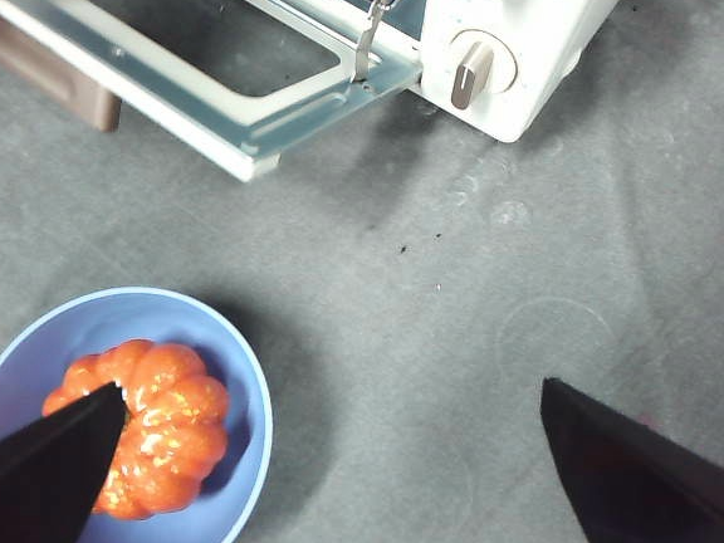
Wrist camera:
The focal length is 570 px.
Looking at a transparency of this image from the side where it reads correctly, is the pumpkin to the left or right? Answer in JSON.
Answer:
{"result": "left"}
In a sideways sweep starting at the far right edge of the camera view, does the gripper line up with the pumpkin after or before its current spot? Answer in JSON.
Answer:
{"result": "after"}
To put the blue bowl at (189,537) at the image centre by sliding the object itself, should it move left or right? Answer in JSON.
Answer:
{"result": "right"}
